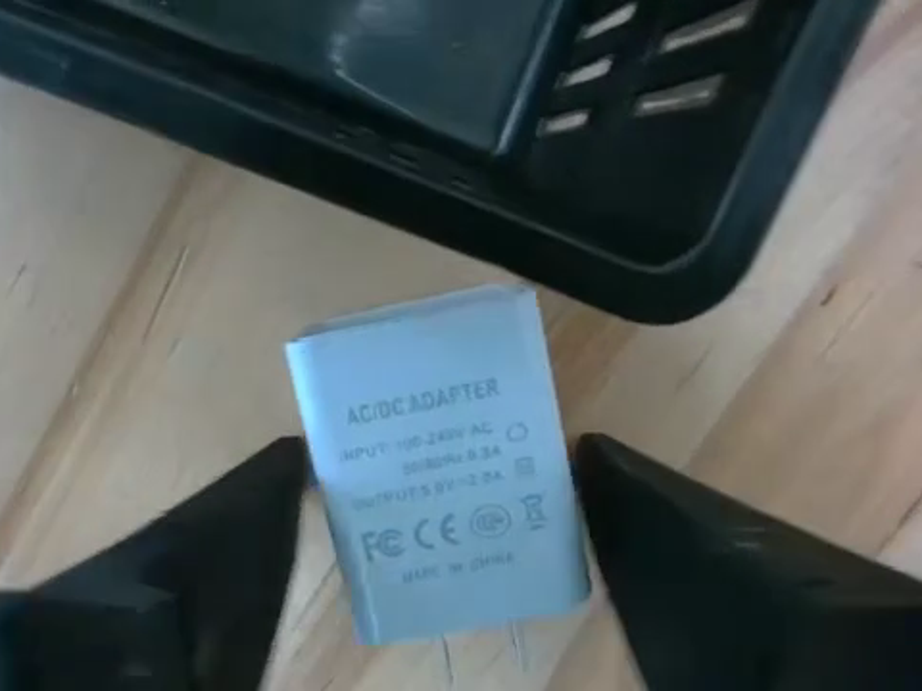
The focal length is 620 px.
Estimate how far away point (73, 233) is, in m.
0.099
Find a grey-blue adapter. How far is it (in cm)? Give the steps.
Pixel: (438, 471)
Endpoints: (322, 490), (563, 442)
Size in pixels = √((563 - 322)² + (490 - 442)²) = 246 px
Physical size ≈ 3.3 cm
Distance from the camera = focal length × physical size / size in pixels = 620 × 3.3 / 246 = 8.3 cm
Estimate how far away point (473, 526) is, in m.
0.083
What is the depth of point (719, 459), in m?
0.108
